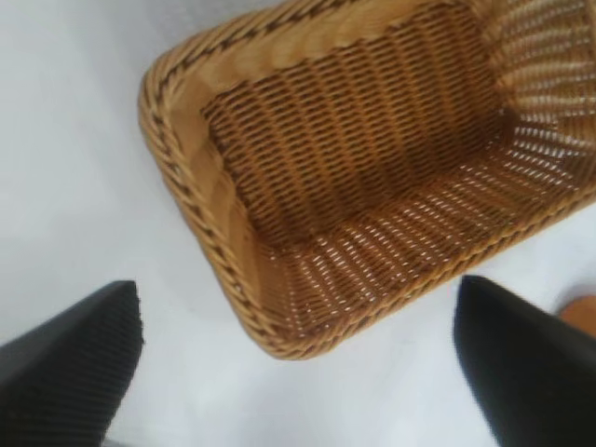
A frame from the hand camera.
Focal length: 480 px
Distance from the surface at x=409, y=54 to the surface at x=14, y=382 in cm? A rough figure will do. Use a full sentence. The segment joining the surface at x=14, y=382 and the surface at x=409, y=54 has a length of 33 cm.
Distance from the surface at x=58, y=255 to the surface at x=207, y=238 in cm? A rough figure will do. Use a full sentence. The segment joining the surface at x=207, y=238 and the surface at x=58, y=255 has a length of 13 cm.
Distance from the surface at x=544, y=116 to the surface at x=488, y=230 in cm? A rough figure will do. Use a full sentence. The segment joining the surface at x=488, y=230 and the surface at x=544, y=116 has a length of 11 cm.
